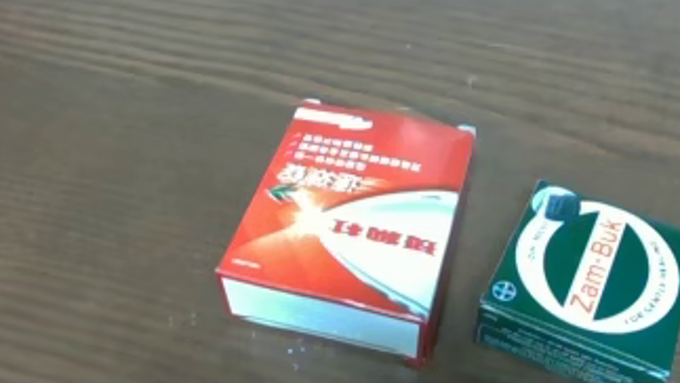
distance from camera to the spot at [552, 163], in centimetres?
29.3 centimetres

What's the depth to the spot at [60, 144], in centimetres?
30.9 centimetres

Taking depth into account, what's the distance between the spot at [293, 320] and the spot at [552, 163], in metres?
0.136 metres

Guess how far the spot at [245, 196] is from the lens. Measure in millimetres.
285 millimetres

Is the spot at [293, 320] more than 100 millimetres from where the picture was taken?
Yep

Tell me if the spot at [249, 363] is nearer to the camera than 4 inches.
Nope

